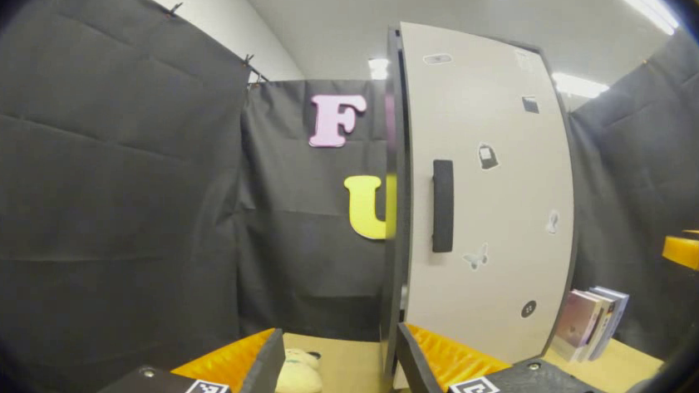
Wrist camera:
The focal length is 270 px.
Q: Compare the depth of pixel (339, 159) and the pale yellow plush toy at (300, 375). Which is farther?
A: Pixel (339, 159).
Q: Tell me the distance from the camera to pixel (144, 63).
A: Roughly 72.6 centimeters.
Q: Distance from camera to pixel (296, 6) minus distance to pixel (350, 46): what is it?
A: Roughly -66.0 centimeters.
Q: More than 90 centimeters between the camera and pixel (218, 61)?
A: Yes.
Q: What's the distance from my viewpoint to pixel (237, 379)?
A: Roughly 8.5 centimeters.
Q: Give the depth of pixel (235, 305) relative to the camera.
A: Roughly 113.2 centimeters.
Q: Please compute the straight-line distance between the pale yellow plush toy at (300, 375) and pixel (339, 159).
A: Roughly 106.3 centimeters.
